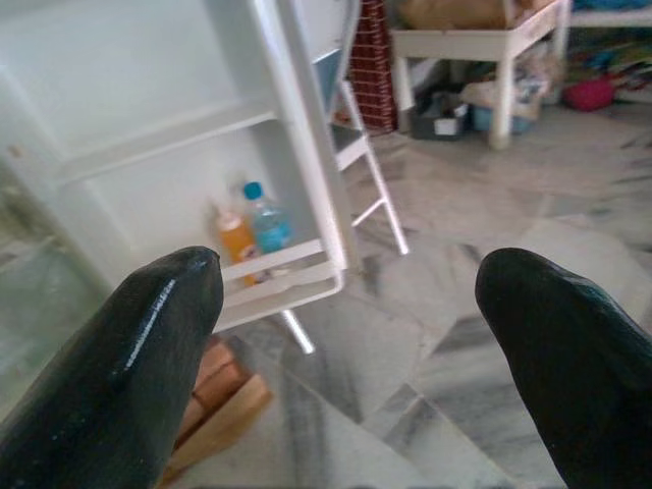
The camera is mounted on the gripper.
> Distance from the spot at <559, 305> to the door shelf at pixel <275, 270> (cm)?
~61.6cm
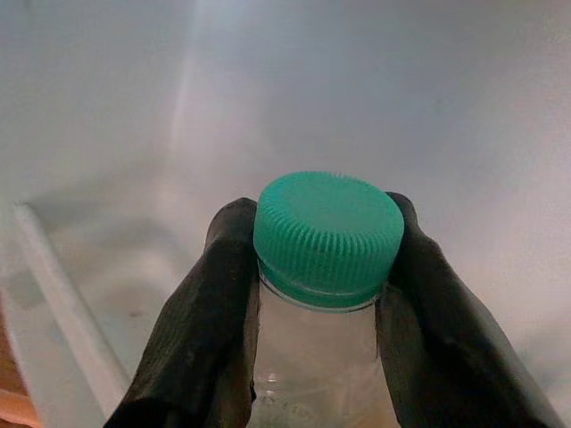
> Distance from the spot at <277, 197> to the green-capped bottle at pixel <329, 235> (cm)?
~1.6cm
